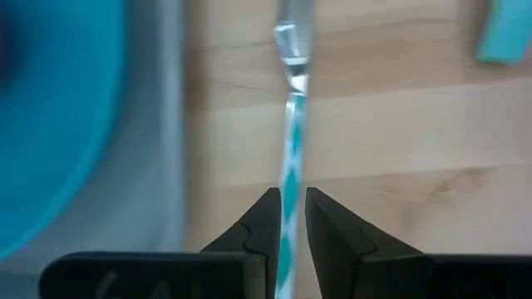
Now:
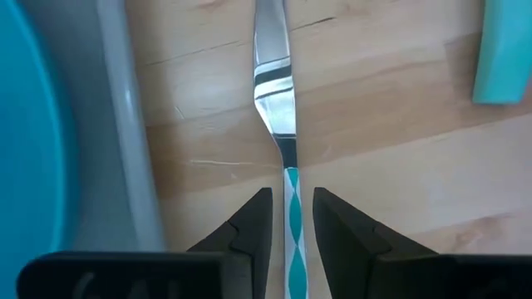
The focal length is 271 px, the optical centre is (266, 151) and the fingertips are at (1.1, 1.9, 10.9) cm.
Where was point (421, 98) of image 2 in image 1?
[426, 51]
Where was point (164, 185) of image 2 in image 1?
[191, 101]
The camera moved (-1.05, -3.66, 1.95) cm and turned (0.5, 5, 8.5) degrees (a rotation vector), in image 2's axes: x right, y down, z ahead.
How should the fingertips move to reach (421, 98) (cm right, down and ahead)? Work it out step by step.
Same point in image 1: (426, 51)
Lens distortion: small
Corrected for the turn = (426, 51) rotated by (-0.5, -5, -8.5) degrees = (380, 38)
Disparity in y = 38 − 98 = -60 px
Pixels from centre = 38 − 151 = -113 px
Depth = (focal length × move down − pixels from centre × move ahead) / disparity = (271 × (-3.66) − (-113) × 1.95) / (-60) = (-991.86 − (-220.35)) / (-60) = -771.51 / (-60) = 12.9 cm
Right of the camera = (x − centre x) × depth / focal length = (421 − 266) × 12.9 / 271 = 7.4 cm
Down from the camera = (y − centre y) × depth / focal length = (98 − 151) × 12.9 / 271 = -2.5 cm
Offset = (right, down, depth) − fingertips = (7.4, -2.5, 12.9) − (1.1, 1.9, 10.9) = (6.3, -4.4, 2.0) cm
Would closing now pinch that exact spot? no
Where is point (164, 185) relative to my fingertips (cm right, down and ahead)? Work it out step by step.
Same point in image 1: (191, 101)
Lens distortion: small
Corrected for the turn = (191, 101) rotated by (-0.5, -5, -8.5) degrees = (158, 116)
Disparity in y = 116 − 185 = -69 px
Pixels from centre = 116 − 151 = -35 px
Depth = (focal length × move down − pixels from centre × move ahead) / disparity = (271 × (-3.66) − (-35) × 1.95) / (-69) = (-991.86 − (-68.25)) / (-69) = -923.61 / (-69) = 13.4 cm
Right of the camera = (x − centre x) × depth / focal length = (164 − 266) × 13.4 / 271 = -5.0 cm
Down from the camera = (y − centre y) × depth / focal length = (185 − 151) × 13.4 / 271 = 1.7 cm
Offset = (right, down, depth) − fingertips = (-5.0, 1.7, 13.4) − (1.1, 1.9, 10.9) = (-6.1, -0.2, 2.5) cm
Would closing now pinch that exact spot? no
